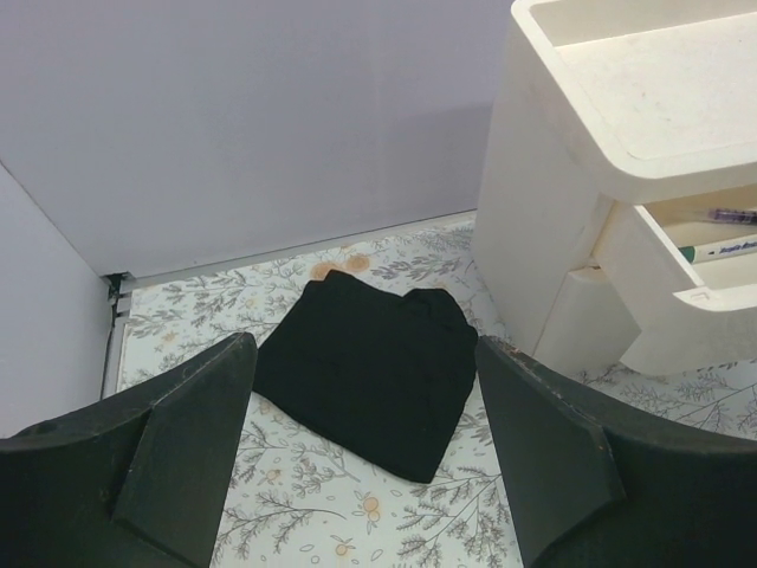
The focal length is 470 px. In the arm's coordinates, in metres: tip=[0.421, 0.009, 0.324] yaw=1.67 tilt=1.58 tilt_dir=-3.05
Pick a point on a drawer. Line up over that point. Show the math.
Drawer: pixel (692, 310)
Spot straight below the gripper: (389, 545)
Error right in the image ≈ 0.167 m
Error up in the image ≈ 0.065 m
Image right, in the arm's axes = (cos(yaw), sin(yaw)) = (cos(1.67), sin(1.67)) = (-0.099, 0.995)
Image up, in the arm's axes = (-sin(yaw), cos(yaw)) = (-0.995, -0.099)
Move = error right * image right + error up * image up = 0.167 * (-0.099, 0.995) + 0.065 * (-0.995, -0.099) = (-0.081, 0.160) m
New position = tip + move = (0.421, 0.009) + (-0.081, 0.160) = (0.340, 0.169) m
Distance to move = sqrt((-0.081)^2 + 0.160^2) = 0.179 m
Lined up to begin with (within 0.02 m)? 0.179 >= 0.02, so no
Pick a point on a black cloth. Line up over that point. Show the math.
Black cloth: pixel (369, 366)
Spot straight below the gripper: (389, 545)
Error right in the image ≈ -0.015 m
Error up in the image ≈ 0.156 m
Image right, in the arm's axes = (cos(yaw), sin(yaw)) = (cos(1.67), sin(1.67)) = (-0.099, 0.995)
Image up, in the arm's axes = (-sin(yaw), cos(yaw)) = (-0.995, -0.099)
Move = error right * image right + error up * image up = -0.015 * (-0.099, 0.995) + 0.156 * (-0.995, -0.099) = (-0.154, -0.030) m
New position = tip + move = (0.421, 0.009) + (-0.154, -0.030) = (0.267, -0.021) m
Distance to move = sqrt((-0.154)^2 + (-0.030)^2) = 0.157 m
Lined up to begin with (within 0.02 m)? 0.157 >= 0.02, so no
